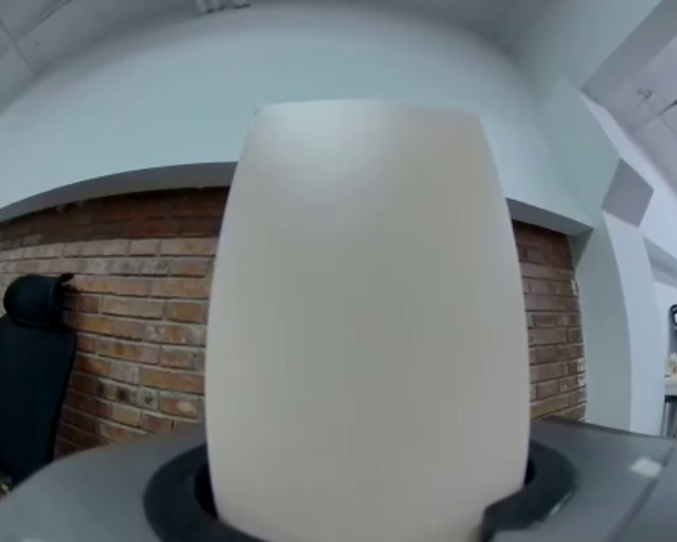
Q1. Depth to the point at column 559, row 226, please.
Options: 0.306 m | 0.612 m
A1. 0.612 m

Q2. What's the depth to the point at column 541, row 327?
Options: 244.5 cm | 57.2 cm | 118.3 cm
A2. 57.2 cm

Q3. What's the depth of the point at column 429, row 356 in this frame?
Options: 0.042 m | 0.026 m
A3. 0.042 m

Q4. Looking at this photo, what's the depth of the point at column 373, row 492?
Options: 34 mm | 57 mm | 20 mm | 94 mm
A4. 34 mm

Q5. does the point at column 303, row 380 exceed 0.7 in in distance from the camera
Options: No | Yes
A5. Yes

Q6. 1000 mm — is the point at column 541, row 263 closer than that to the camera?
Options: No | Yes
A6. Yes

